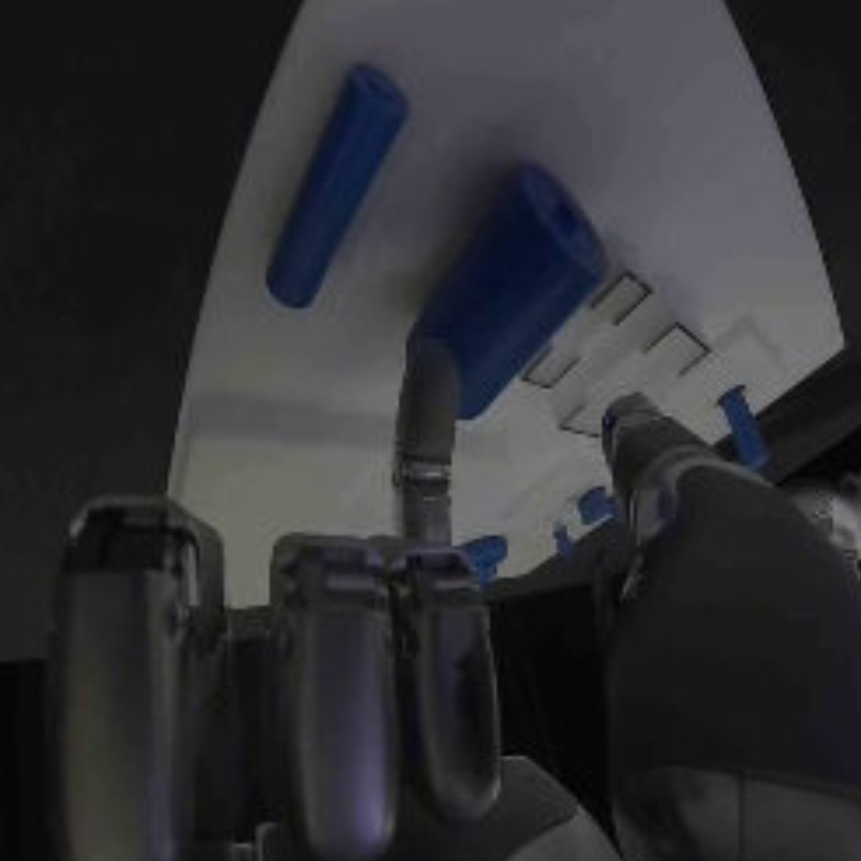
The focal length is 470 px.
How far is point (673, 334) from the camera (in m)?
0.174
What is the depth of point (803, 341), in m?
0.269
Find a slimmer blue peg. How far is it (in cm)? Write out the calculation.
Location: (337, 183)
Endpoints: (277, 294), (387, 75)
Size in pixels = sqrt((387 - 277)**2 + (294 - 75)**2) = 245 px
Actual size ~ 5.0 cm
Depth = focal length * actual size / size in pixels = 470 * 5.0 / 245 = 9.6 cm
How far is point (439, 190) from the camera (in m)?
0.118
